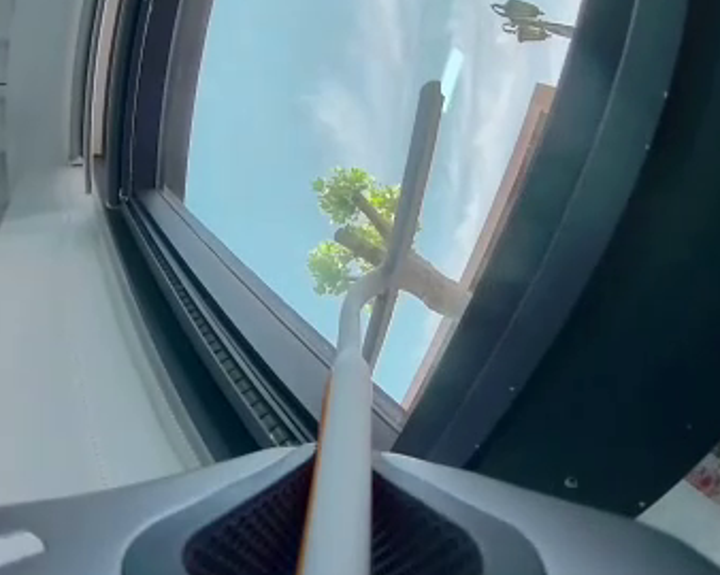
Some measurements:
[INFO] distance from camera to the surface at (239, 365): 0.289 m
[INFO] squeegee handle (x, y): (339, 480)
